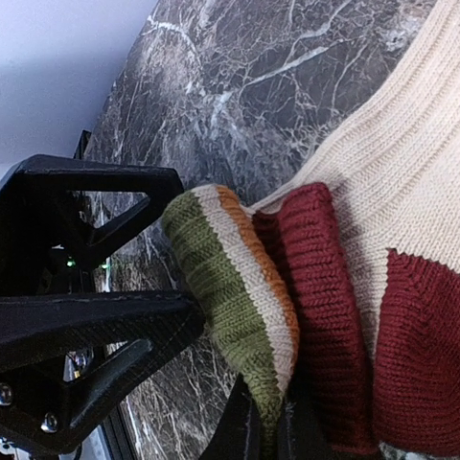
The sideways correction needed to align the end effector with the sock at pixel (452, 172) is 1.7 inches right.
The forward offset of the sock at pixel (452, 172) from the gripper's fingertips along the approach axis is 0.2 inches.
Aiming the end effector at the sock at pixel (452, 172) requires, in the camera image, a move up.
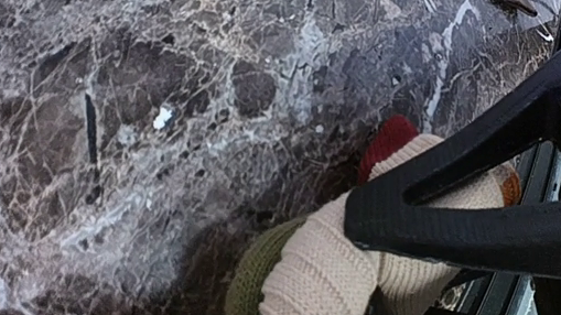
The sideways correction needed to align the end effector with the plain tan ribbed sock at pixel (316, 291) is 0.2 inches left.
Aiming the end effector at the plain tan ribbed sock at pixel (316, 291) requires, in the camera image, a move up.
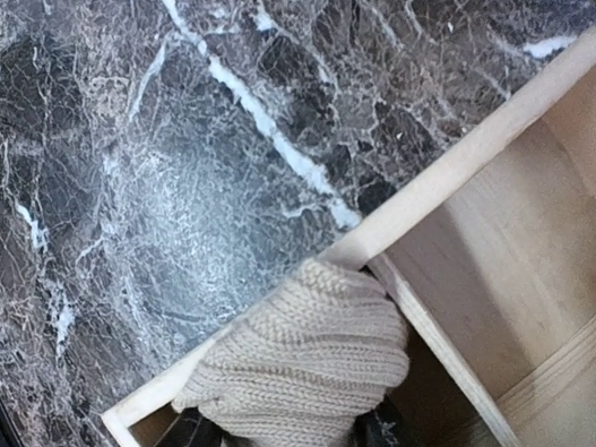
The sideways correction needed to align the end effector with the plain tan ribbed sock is 0.2 inches right.
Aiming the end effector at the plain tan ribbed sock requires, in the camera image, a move up.
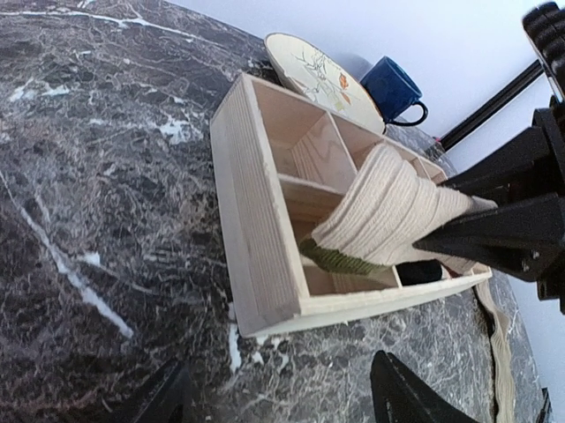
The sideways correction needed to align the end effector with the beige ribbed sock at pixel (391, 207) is 1.8 inches right.
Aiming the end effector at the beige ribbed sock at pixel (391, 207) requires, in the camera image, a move up.
